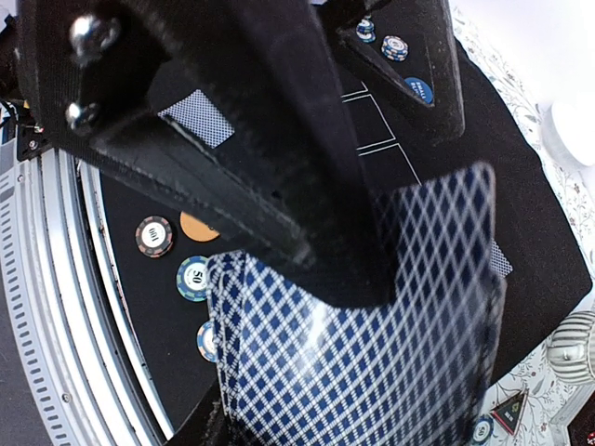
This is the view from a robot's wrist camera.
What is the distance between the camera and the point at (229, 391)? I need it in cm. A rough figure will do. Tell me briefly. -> Around 6 cm.
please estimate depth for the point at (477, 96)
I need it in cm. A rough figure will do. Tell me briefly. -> That's 42 cm.
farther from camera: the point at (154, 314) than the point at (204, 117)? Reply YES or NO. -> NO
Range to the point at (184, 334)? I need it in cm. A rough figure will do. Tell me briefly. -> Roughly 28 cm from the viewpoint.
